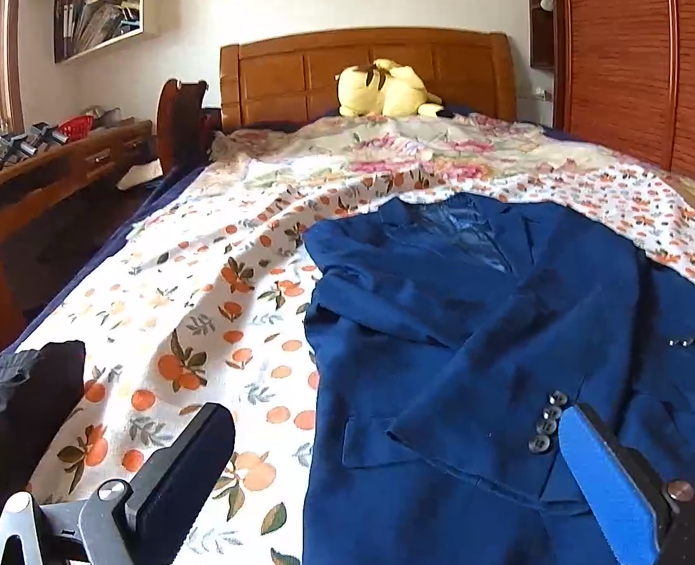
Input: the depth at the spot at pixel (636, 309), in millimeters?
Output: ~282 millimeters
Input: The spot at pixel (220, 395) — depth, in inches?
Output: ~11.4 inches
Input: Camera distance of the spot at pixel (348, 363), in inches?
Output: ~11.4 inches
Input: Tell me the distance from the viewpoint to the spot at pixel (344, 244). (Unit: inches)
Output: ~18.4 inches
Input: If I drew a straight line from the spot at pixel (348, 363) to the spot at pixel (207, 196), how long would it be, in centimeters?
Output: ~70.4 centimeters
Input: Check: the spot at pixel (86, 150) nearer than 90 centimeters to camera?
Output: no
